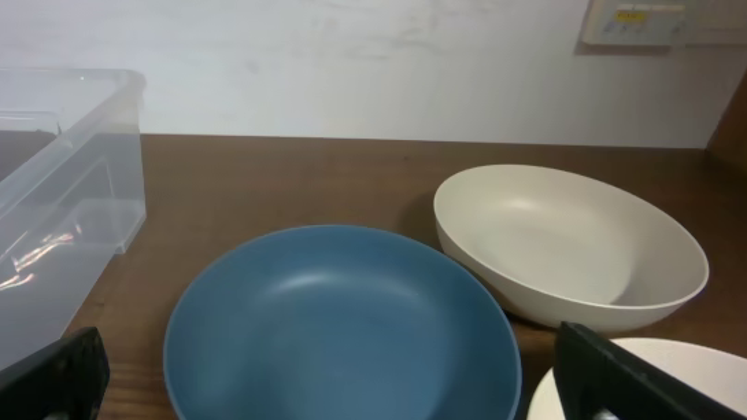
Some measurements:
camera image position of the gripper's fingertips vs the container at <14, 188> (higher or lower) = lower
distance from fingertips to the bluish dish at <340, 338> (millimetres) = 231
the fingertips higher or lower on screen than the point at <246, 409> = higher
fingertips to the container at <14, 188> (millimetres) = 207
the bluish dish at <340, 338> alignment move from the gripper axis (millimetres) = right 14; down 156
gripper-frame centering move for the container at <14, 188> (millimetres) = left 157; down 23
